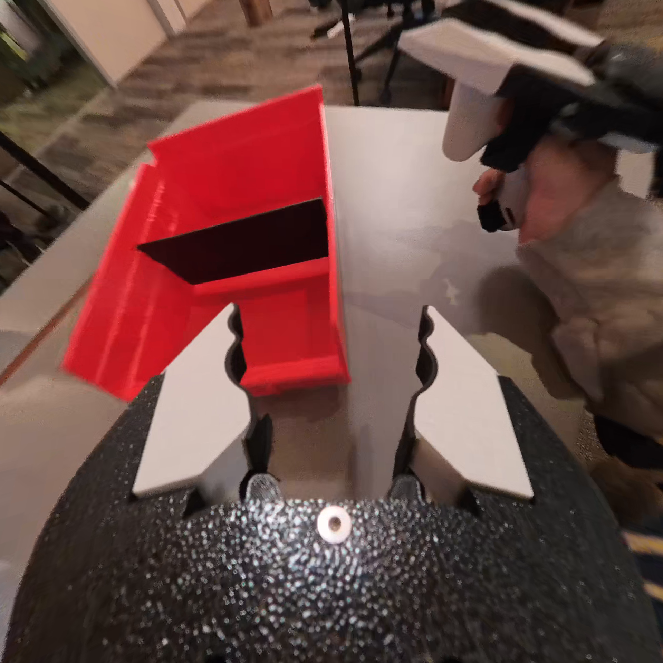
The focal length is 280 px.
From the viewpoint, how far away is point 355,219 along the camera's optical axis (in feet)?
1.108

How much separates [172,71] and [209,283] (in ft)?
11.948

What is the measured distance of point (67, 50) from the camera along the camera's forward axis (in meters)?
3.171

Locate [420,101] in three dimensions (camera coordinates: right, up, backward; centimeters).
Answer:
(49.8, 128.6, -155.7)

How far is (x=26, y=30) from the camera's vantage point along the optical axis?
9.485ft

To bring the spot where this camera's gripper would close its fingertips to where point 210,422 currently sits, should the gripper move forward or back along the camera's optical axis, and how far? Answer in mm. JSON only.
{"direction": "back", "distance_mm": 80}

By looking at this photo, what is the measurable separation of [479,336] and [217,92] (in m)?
2.967

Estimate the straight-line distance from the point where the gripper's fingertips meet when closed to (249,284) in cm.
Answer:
20.8

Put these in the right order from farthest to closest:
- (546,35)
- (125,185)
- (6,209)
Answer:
(6,209) > (125,185) > (546,35)

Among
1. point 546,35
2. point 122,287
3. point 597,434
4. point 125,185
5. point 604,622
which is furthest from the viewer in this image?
point 125,185

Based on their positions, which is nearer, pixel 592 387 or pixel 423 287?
pixel 592 387

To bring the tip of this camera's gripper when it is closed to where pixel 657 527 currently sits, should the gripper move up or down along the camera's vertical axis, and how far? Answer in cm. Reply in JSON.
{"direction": "down", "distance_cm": 13.0}

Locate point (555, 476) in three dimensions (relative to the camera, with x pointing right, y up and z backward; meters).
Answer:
(0.049, -0.032, -0.061)

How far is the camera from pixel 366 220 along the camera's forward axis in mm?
333

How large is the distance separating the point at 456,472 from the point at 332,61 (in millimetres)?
2748

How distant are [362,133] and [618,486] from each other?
47.3 cm

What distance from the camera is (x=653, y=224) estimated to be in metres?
0.169

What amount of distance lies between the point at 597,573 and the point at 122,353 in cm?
30.9

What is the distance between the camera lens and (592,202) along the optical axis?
171 mm

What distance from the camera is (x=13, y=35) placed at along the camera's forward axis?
289.1 cm

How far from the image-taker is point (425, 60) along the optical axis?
0.516ft

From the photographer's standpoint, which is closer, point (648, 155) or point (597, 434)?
point (597, 434)

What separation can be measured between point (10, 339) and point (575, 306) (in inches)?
26.36

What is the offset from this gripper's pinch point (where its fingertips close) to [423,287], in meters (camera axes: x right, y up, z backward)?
(0.092, 0.029, -0.125)

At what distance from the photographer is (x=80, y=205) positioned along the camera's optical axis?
5.131 ft

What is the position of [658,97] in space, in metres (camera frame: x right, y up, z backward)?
(0.158, 0.113, -0.135)

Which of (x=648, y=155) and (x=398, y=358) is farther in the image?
(x=648, y=155)
